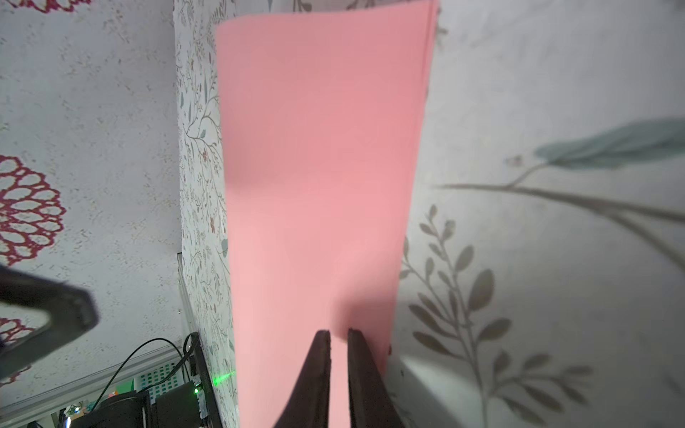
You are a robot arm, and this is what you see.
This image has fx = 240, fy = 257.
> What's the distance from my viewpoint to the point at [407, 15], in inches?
2.6 inches
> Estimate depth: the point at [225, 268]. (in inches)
9.7 inches
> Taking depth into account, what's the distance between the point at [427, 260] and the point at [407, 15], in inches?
2.6 inches
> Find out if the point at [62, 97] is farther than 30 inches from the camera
No
